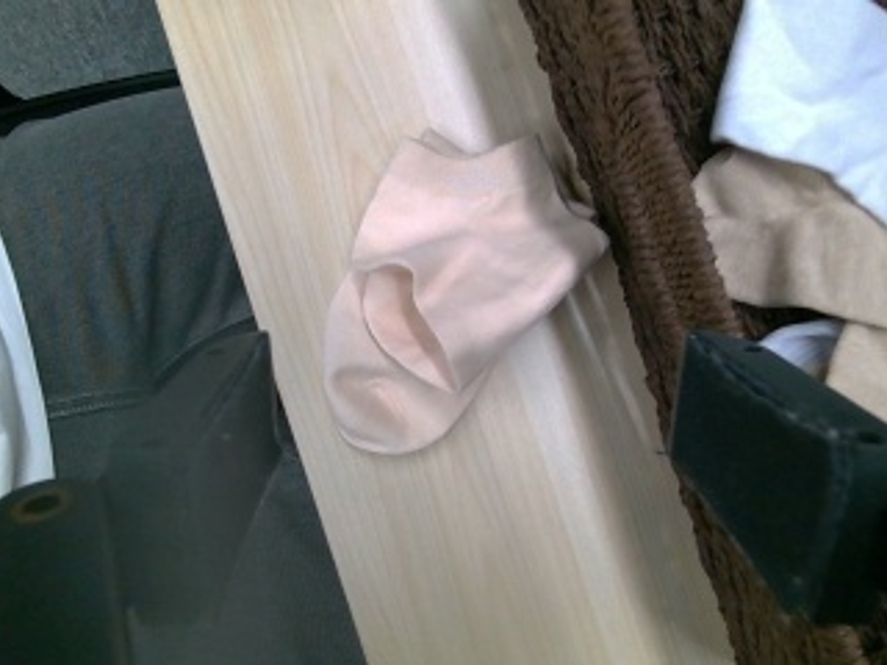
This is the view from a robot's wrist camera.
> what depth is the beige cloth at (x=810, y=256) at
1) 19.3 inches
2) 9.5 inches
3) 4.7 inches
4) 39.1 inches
2) 9.5 inches
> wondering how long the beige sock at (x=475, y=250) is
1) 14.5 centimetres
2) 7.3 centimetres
1) 14.5 centimetres
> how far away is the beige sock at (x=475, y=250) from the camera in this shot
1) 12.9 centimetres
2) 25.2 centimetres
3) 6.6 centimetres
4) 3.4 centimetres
2) 25.2 centimetres
